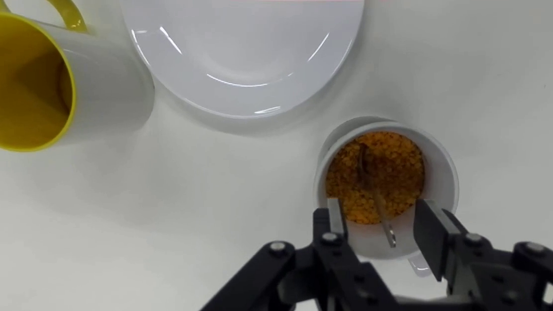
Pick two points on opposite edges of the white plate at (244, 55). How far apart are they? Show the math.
Real size ≈ 16.2 cm
Opposite edges: (143, 59), (343, 59)
Size in pixels = 343 - 143 = 200 px
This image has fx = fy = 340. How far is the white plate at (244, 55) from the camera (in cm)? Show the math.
Distance = focal length × real size / size in pixels = 340 × 16.2 / 200 = 27.5 cm
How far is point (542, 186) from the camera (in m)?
0.30
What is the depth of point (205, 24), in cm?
27.9
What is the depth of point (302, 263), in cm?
11.8
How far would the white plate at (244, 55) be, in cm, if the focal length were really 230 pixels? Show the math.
Distance = focal length × real size / size in pixels = 230 × 16.2 / 200 = 18.6 cm
